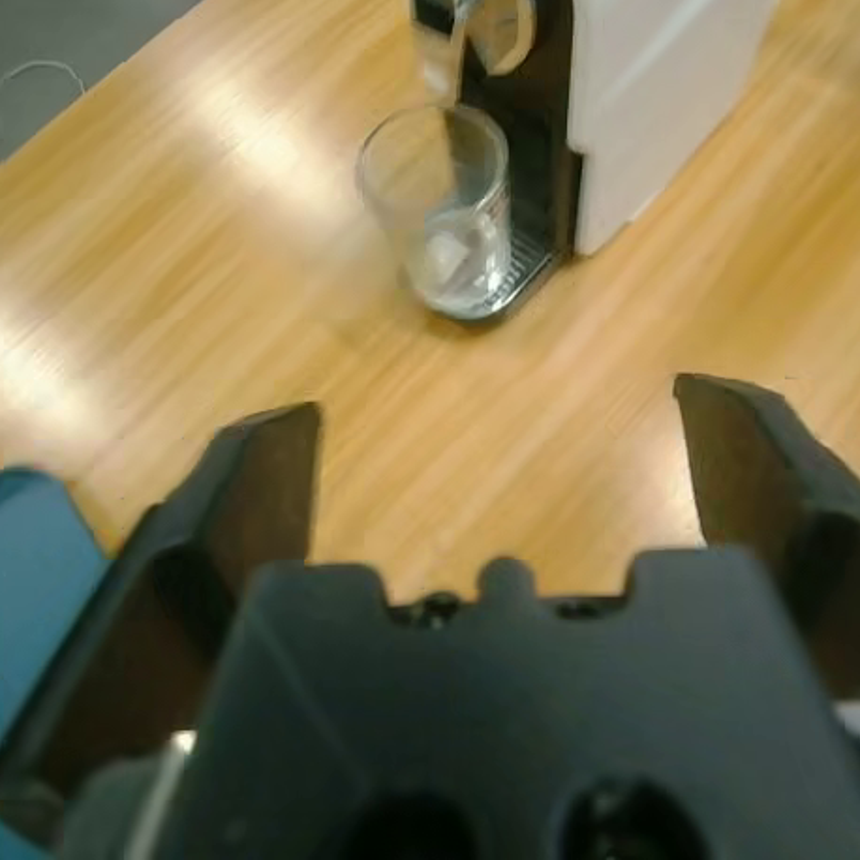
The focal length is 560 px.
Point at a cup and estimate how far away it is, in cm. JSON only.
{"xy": [432, 169], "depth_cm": 31.5}
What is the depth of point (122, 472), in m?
0.348
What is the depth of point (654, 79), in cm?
27.1
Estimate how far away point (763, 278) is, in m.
0.360
